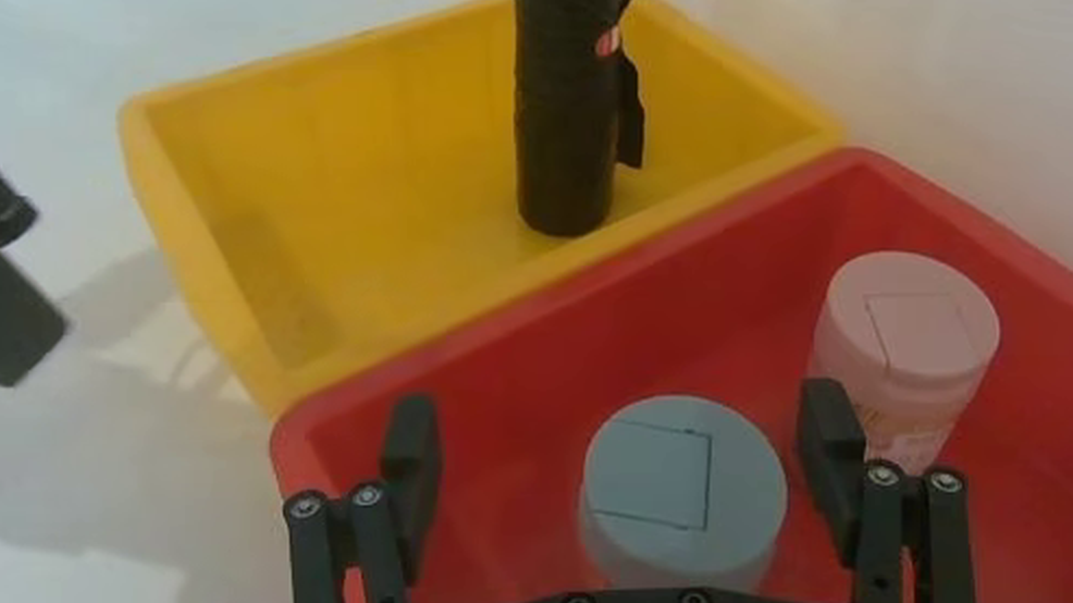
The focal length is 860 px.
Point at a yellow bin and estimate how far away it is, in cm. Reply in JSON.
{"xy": [327, 186], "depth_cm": 39.1}
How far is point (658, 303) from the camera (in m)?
0.292
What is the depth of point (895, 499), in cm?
14.6
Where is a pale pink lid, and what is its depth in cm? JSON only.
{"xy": [913, 329], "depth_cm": 23.9}
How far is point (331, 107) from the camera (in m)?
0.376
